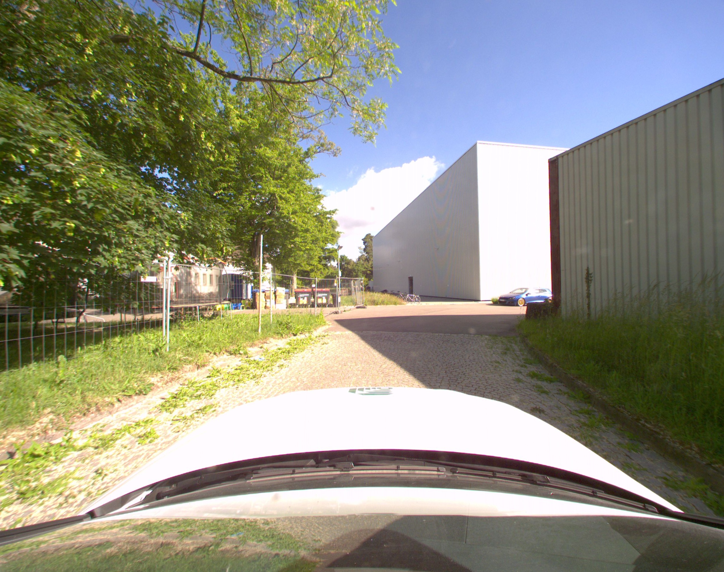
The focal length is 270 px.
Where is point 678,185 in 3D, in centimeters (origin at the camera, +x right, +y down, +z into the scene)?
(688, -216, 599)

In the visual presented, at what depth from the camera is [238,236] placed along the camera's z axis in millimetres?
17080

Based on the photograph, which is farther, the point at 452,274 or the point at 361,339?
the point at 452,274

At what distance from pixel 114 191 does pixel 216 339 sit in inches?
157

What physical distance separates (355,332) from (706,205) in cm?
853

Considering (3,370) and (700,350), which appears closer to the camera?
(700,350)

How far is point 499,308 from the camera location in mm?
17851

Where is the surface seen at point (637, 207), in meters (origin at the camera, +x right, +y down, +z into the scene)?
(6.75, -1.88, 6.76)

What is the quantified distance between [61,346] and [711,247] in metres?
14.5

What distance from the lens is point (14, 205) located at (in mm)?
2632

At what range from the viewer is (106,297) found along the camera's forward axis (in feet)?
24.4

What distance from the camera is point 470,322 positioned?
10.8 m

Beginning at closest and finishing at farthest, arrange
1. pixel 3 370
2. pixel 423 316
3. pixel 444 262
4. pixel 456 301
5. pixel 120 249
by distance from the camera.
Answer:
pixel 120 249
pixel 3 370
pixel 423 316
pixel 456 301
pixel 444 262

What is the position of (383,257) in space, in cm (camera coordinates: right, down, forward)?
(377, -586, 6056)

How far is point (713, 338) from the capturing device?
258 centimetres

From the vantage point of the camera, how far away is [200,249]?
25.2ft

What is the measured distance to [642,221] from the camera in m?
6.65

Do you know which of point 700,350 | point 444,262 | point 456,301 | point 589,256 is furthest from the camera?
point 444,262

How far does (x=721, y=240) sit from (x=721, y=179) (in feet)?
3.86

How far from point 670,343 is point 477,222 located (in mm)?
23145

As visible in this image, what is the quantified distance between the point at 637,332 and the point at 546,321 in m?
3.88

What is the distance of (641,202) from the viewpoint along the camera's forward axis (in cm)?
667

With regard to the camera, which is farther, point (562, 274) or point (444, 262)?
point (444, 262)
